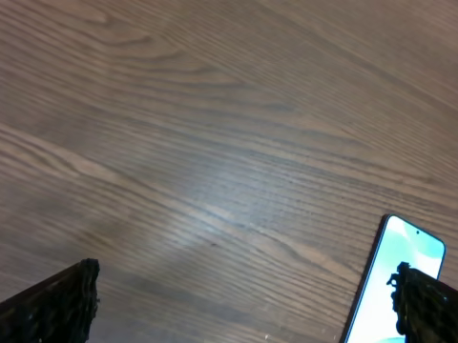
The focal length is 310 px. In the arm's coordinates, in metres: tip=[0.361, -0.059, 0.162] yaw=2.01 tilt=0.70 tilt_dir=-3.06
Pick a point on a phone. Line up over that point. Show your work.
Phone: at (404, 243)
Spot straight below the gripper: (189, 250)
Offset right in the picture ≈ 0.205 m
Offset up in the picture ≈ 0.006 m
Picture right, in the arm's axes = (cos(yaw), sin(yaw)) = (cos(2.01), sin(2.01)) = (-0.425, 0.905)
Picture up, in the arm's axes = (-sin(yaw), cos(yaw)) = (-0.905, -0.425)
Move = offset right × picture right + offset up × picture up = 0.205 × (-0.425, 0.905) + 0.006 × (-0.905, -0.425) = (-0.093, 0.183) m
New position = tip + move = (0.361, -0.059) + (-0.093, 0.183) = (0.268, 0.124) m
Distance to move = √((-0.093)² + 0.183²) = 0.205 m
Lined up before the move (within 0.02 m)? 0.205 ≥ 0.02, so no
